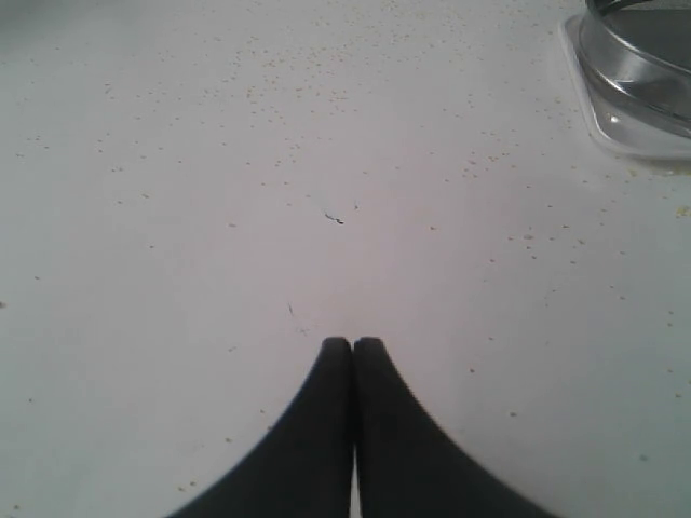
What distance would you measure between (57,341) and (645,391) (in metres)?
0.28

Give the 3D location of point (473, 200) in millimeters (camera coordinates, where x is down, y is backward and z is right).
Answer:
(-21, -326, 80)

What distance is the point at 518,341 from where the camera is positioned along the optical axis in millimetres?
256

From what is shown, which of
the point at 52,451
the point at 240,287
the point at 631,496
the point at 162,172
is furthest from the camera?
the point at 162,172

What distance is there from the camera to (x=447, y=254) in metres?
0.30

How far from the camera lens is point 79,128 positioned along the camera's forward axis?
1.336ft

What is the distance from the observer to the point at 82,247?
1.044 ft

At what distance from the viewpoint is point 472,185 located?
1.098 ft

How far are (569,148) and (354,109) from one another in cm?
15.4

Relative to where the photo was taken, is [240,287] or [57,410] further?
[240,287]

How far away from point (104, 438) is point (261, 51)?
0.35m

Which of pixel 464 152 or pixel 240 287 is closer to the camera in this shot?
pixel 240 287

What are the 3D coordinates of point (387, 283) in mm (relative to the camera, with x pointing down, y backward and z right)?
(26, -285, 23)

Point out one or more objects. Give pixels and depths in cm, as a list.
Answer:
- sieve [648, 55]: 32.8 cm

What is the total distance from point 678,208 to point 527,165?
0.286ft

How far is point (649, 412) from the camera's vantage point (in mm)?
229

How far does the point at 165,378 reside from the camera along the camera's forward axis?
0.26m

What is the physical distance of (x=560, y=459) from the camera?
218 millimetres
